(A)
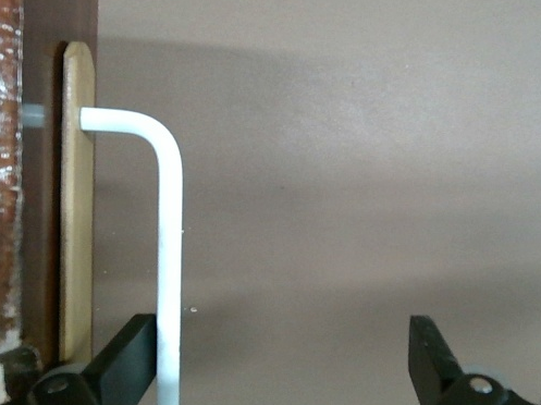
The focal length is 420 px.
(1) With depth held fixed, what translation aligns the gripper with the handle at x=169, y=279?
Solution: left: 3.5 cm, up: 3.6 cm
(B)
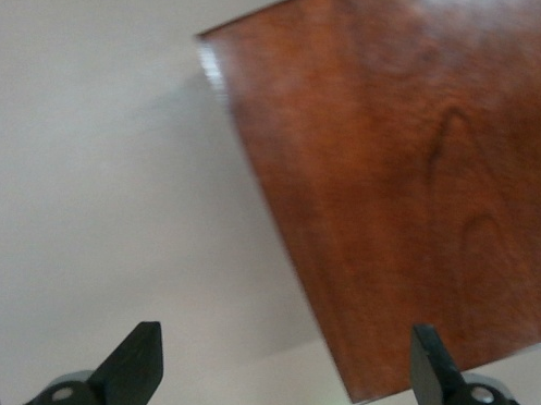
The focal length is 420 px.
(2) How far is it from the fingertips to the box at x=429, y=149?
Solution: 20.8 cm
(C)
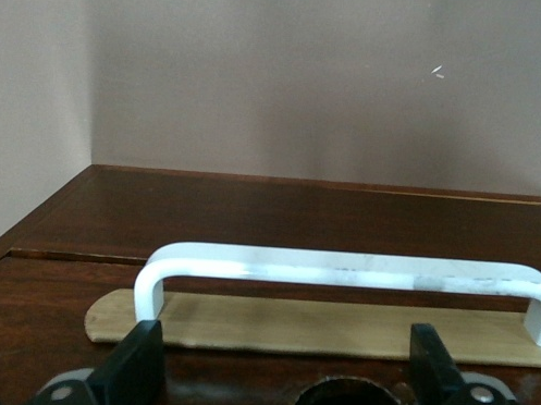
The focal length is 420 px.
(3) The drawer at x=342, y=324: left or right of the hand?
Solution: right
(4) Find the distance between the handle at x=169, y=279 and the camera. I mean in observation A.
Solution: 13.3 cm
